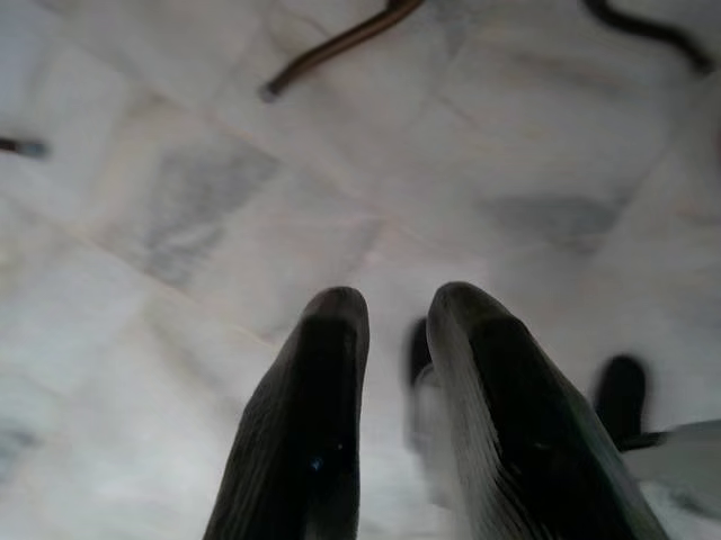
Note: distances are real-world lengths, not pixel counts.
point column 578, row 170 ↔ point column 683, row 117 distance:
206 millimeters
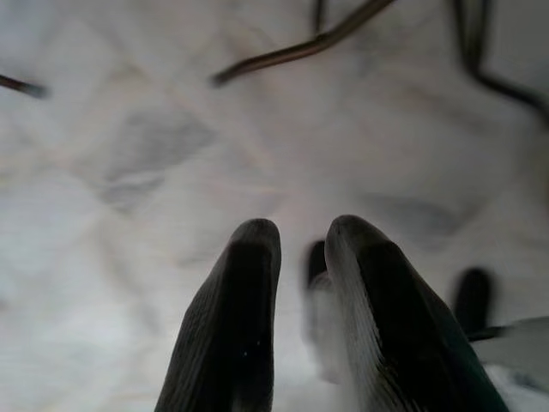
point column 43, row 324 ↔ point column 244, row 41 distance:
743 millimeters
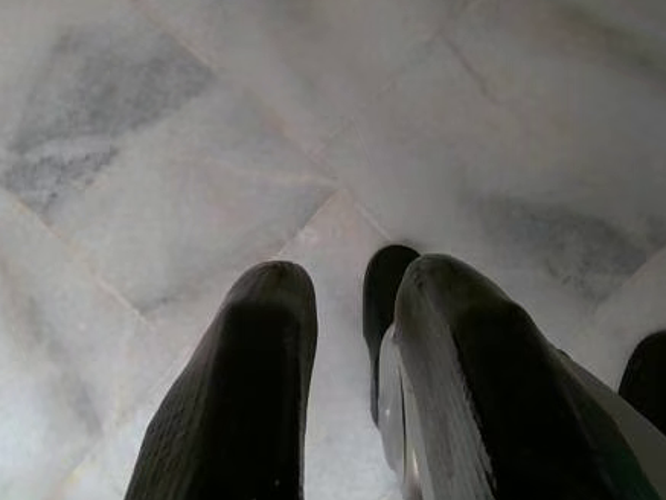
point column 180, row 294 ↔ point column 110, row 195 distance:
135 millimeters
